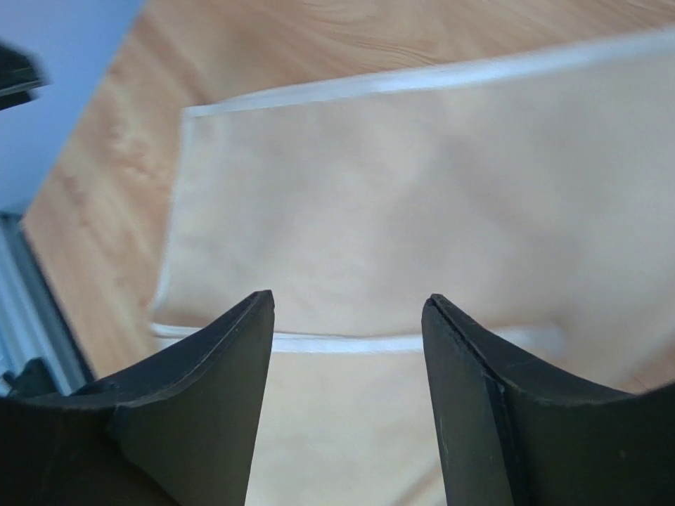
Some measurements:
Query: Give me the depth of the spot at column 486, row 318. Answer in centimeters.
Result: Around 24.0 centimeters.
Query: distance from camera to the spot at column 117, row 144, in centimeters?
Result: That's 42.8 centimeters.
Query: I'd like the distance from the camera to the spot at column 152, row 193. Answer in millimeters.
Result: It's roughly 393 millimeters from the lens.
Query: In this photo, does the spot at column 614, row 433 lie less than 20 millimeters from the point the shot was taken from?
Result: No.
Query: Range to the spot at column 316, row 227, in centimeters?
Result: Estimated at 30.2 centimeters.
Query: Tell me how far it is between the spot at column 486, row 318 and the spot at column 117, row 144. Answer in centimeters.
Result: About 37.0 centimeters.
